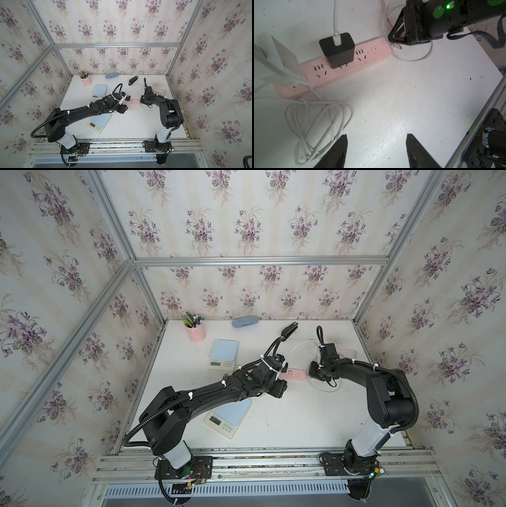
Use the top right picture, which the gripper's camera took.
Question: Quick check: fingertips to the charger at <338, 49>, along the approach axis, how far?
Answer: Roughly 9.2 cm.

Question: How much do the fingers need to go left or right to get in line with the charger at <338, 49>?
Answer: Roughly 6.0 cm left.

